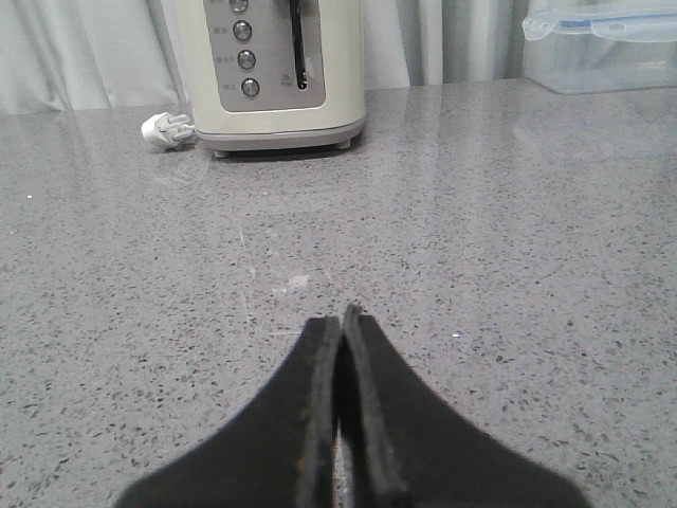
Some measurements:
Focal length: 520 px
Range to the spot at pixel [110, 325]?
A. 0.494 m B. 0.249 m C. 0.126 m D. 0.980 m
B
When you look at this picture and think about how far things are from the camera, which would you say is nearer, the spot at pixel [344, 238] or the spot at pixel [153, 197]?
A. the spot at pixel [344, 238] B. the spot at pixel [153, 197]
A
Need depth of the spot at pixel [105, 192] from the camera.
A. 0.405 m B. 0.722 m
A
Looking at this photo, what's the depth of the spot at pixel [289, 87]?
A. 0.203 m B. 0.406 m
B
Can you tell if the spot at pixel [35, 323] is more than 0.14 m away from the camera?
A. Yes B. No
A
If I'm looking through this camera, how far away is the spot at pixel [278, 200]?
A. 0.525 m B. 0.368 m
B
Say how far the spot at pixel [105, 192] is from the spot at pixel [110, 325].
A. 0.187 m B. 0.042 m C. 0.089 m D. 0.020 m
A
